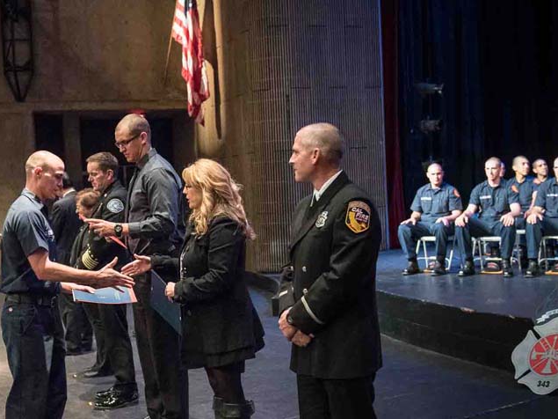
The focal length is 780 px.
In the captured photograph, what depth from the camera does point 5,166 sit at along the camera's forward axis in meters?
12.1

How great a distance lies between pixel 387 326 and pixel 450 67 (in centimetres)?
616

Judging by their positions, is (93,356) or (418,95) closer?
(93,356)

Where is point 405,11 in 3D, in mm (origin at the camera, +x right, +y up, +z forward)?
(1921, 2995, 11822)

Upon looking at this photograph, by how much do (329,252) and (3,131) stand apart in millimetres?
9942

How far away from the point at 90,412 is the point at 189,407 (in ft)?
2.10

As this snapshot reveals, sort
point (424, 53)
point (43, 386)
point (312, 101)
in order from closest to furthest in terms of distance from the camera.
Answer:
point (43, 386) < point (312, 101) < point (424, 53)

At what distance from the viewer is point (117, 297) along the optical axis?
4296mm

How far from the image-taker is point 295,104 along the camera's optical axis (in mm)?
10162

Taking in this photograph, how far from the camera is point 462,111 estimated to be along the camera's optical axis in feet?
40.2

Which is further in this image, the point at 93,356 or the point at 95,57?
the point at 95,57

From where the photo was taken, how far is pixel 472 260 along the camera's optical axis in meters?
8.44

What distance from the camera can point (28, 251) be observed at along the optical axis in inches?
157

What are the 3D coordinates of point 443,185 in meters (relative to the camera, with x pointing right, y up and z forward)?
(1.89, 0.28, 8.95)

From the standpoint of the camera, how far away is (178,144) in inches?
534

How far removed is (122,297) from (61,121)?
30.8ft

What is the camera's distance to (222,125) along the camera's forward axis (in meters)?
11.5

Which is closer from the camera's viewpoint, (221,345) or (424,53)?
(221,345)

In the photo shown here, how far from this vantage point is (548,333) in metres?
5.17

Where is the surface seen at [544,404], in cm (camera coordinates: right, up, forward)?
(170, -125, 498)

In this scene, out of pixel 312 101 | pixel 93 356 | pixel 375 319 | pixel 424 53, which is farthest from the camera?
pixel 424 53

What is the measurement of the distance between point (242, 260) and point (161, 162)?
3.17ft

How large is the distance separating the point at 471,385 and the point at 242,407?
227 cm
